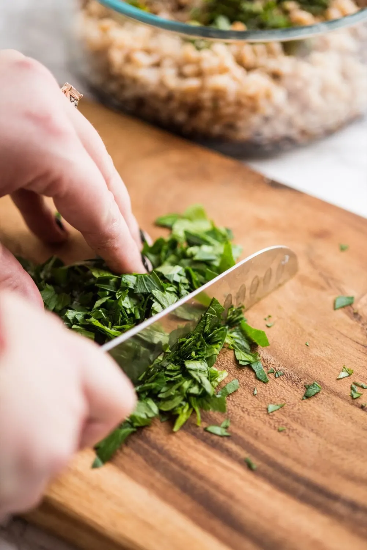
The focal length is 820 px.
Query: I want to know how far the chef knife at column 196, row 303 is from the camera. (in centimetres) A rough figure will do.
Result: approximately 45 cm
